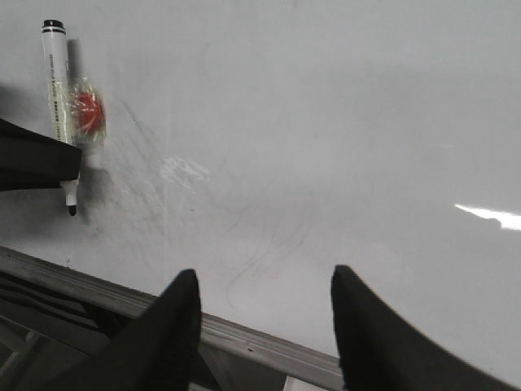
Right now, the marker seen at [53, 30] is 26.9 centimeters from the gripper tips.
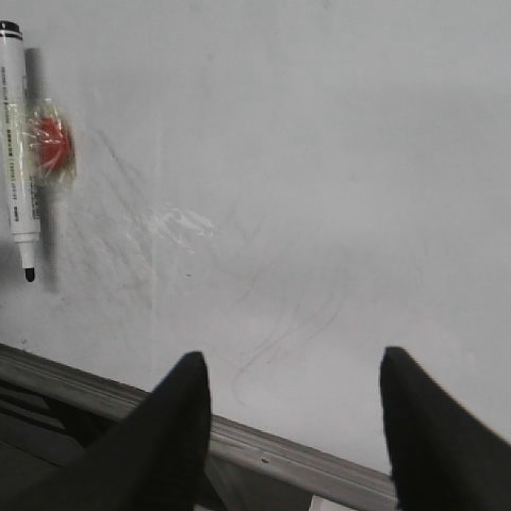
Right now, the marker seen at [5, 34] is 27.1 centimeters from the gripper tips.
